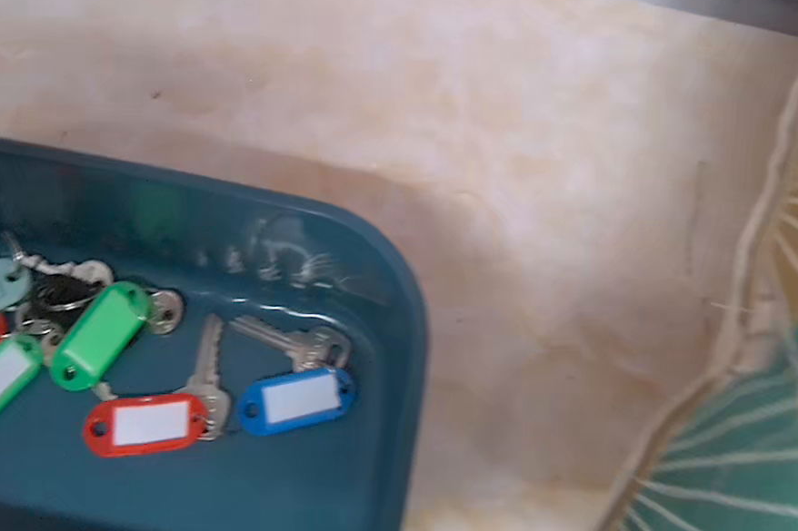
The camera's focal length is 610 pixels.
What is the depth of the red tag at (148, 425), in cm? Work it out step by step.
Actual span: about 5.2 cm
Edges: (83, 431), (208, 420)
Span in the image = sqrt((208 - 83)^2 + (431 - 420)^2) = 125 px
Depth = focal length * actual span / span in the image = 610 * 5.2 / 125 = 25.4 cm
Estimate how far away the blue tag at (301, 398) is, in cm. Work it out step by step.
Actual span: about 5.0 cm
Edges: (237, 413), (354, 387)
Span in the image = sqrt((354 - 237)^2 + (413 - 387)^2) = 120 px
Depth = focal length * actual span / span in the image = 610 * 5.0 / 120 = 25.4 cm
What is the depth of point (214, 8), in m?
0.338
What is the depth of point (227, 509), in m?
0.246
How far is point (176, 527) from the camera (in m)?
0.243
